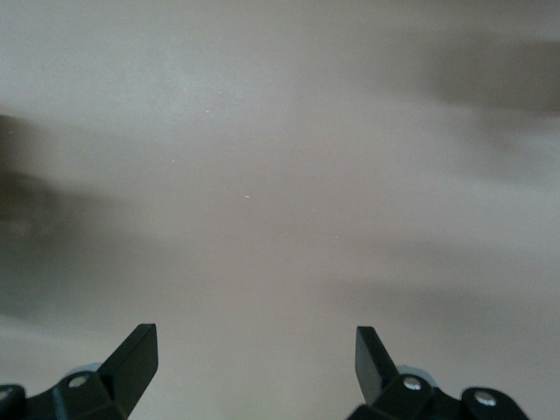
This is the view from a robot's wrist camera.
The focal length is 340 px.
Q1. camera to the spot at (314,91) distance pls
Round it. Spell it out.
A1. fifty centimetres

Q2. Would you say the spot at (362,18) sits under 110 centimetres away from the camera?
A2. yes

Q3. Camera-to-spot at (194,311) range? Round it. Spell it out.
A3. fifty-nine centimetres

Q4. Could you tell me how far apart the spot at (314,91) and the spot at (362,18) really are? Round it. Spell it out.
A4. twelve centimetres

